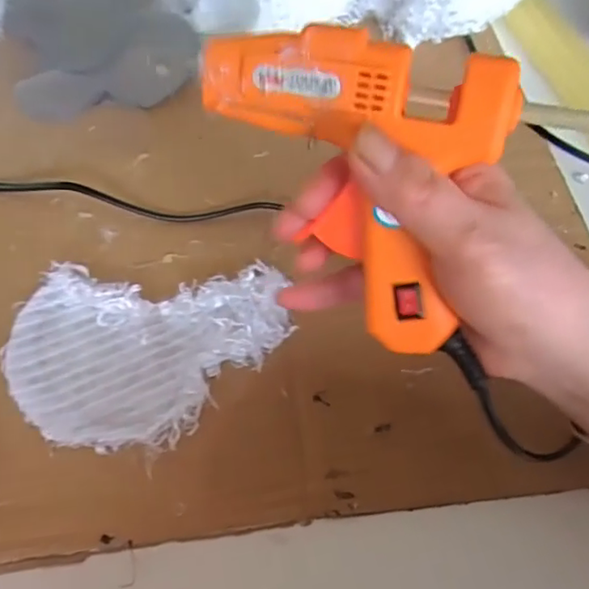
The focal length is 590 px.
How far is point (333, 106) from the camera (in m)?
0.21
